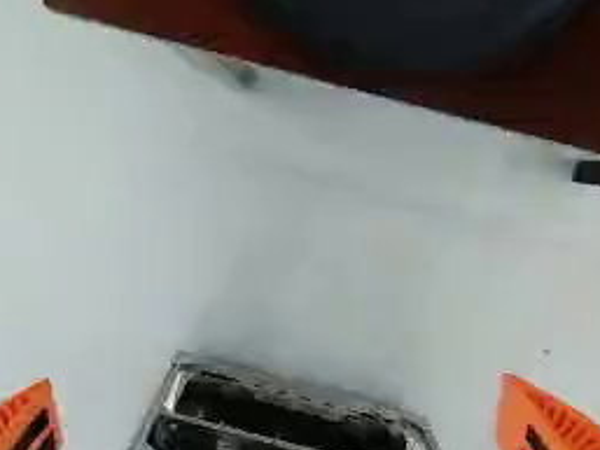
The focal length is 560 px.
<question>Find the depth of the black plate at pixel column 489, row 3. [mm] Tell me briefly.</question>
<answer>The depth is 353 millimetres.</answer>
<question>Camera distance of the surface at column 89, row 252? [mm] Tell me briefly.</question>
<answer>1088 millimetres or so.</answer>
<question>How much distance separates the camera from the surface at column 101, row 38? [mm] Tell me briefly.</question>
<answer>1020 millimetres, roughly.</answer>
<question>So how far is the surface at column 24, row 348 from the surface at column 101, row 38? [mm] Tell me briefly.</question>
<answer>Approximately 638 millimetres.</answer>
